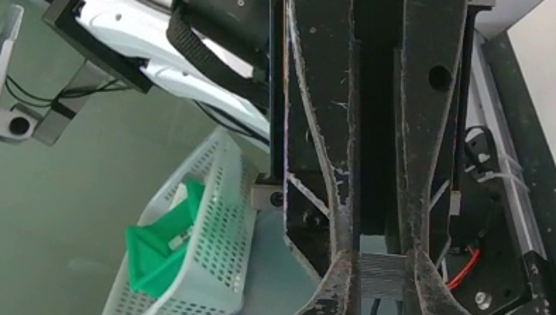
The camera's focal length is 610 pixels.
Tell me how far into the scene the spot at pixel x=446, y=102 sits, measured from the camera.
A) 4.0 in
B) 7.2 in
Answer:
B) 7.2 in
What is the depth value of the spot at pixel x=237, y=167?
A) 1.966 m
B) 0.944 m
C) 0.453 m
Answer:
B) 0.944 m
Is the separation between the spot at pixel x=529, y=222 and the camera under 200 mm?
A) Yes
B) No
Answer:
B) No
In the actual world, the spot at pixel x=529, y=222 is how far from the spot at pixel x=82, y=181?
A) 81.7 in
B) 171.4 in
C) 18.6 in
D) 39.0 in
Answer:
D) 39.0 in
